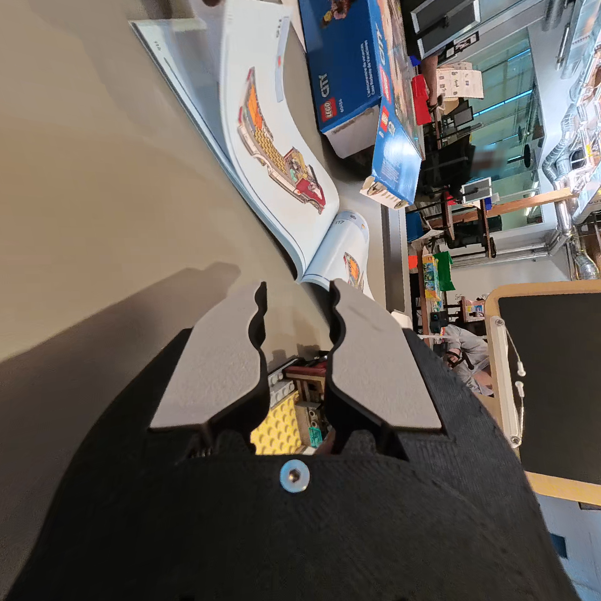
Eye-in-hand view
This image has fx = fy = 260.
Report the depth difference of the surface at (470,383) with respect to the surface at (163,523).
A. 107 centimeters
B. 193 centimeters
B
How far back from the surface at (119,579) is the surface at (470,91) along the optical axis?
A. 426 centimeters
B. 218 centimeters
C. 57 centimeters
D. 111 centimeters
B
The surface at (162,558) or the surface at (211,429): which one is nearer the camera?
A. the surface at (211,429)
B. the surface at (162,558)
B
